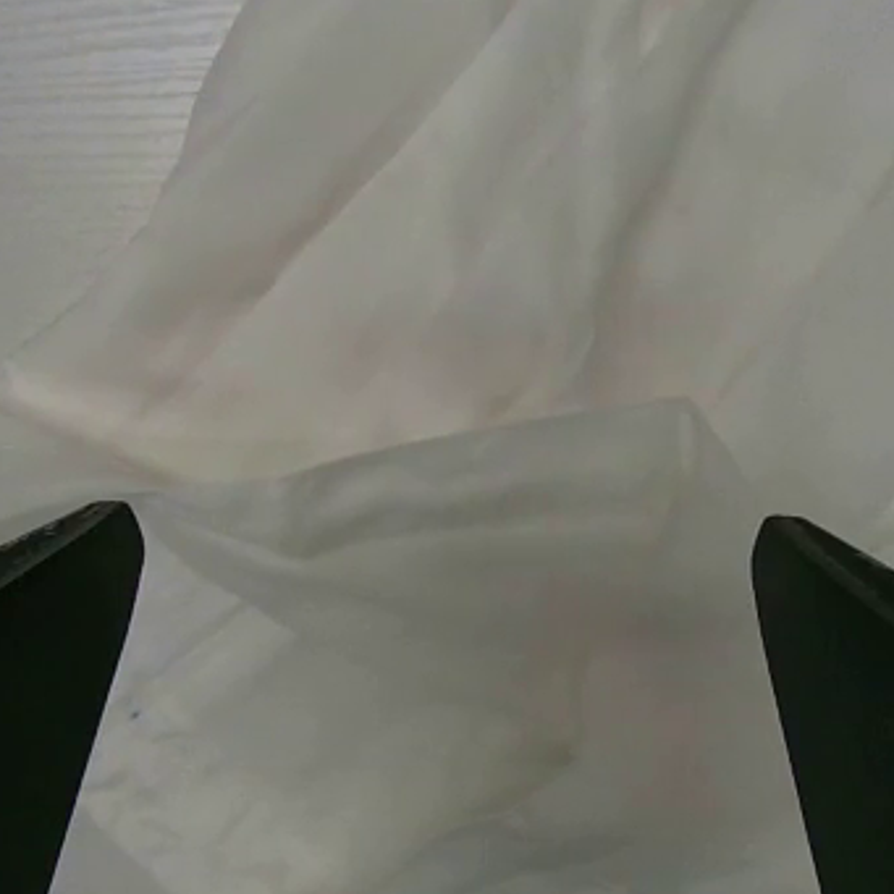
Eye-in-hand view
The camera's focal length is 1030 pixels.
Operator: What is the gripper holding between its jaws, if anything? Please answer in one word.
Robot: Nothing
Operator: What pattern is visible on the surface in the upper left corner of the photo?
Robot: The surface has a pattern of fine, roughly horizontal wavy lines resembling wood grain.
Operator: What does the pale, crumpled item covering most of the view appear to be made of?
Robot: Thin, slightly translucent fabric
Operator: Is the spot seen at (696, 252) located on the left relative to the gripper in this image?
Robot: no
